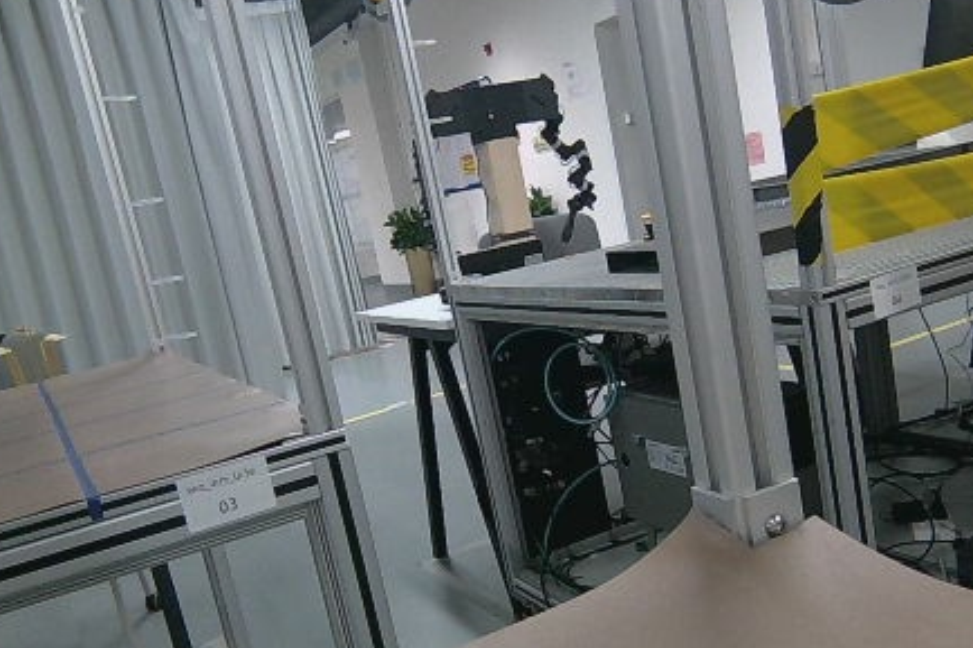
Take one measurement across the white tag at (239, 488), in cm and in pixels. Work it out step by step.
Real span: about 8.1 cm
Edge pixels: (183, 506), (271, 479)
Apparent span = sqrt((271 - 183)^2 + (506 - 479)^2) = 92 px
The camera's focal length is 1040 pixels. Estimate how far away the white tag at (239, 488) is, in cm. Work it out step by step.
Distance from the camera = focal length * real span / apparent span = 1040 * 8.1 / 92 = 91.6 cm
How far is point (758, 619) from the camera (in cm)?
37.8
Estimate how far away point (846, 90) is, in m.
1.310
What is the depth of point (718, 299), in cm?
41.5
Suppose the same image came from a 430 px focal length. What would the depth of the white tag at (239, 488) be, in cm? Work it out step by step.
Distance from the camera = focal length * real span / apparent span = 430 * 8.1 / 92 = 37.9 cm
